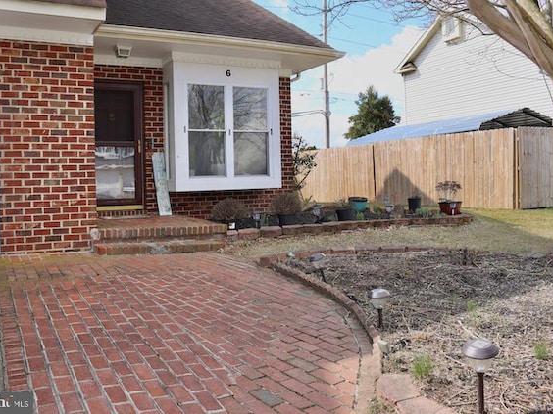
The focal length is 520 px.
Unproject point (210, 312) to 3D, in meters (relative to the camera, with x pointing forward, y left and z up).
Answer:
(4.32, 0.55, -0.88)

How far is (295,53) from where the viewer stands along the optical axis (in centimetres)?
925

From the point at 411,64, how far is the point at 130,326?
2318 centimetres

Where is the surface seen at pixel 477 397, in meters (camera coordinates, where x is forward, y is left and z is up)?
(2.62, -1.01, -0.96)

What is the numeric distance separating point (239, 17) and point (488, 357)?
925 centimetres

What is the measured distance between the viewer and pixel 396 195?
1723 cm

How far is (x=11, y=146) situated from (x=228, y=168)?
3.68 metres

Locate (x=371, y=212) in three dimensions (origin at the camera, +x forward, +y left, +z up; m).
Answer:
(10.82, -1.97, -0.12)

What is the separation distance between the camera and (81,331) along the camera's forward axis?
147 inches

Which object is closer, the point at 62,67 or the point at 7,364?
the point at 7,364

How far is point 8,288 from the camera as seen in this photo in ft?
15.6

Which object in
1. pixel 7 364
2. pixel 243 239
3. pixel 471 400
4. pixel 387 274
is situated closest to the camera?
pixel 471 400

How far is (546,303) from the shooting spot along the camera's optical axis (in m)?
4.23

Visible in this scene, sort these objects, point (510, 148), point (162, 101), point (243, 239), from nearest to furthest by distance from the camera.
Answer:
1. point (243, 239)
2. point (162, 101)
3. point (510, 148)

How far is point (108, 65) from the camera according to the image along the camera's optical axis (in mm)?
8915

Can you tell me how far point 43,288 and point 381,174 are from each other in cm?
1429

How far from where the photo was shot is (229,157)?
922cm

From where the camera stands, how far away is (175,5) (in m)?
9.87

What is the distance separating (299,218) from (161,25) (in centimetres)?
390

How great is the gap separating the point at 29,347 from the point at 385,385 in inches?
88.8

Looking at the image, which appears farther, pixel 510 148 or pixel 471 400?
pixel 510 148

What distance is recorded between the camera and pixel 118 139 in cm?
913

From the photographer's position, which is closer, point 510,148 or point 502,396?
point 502,396
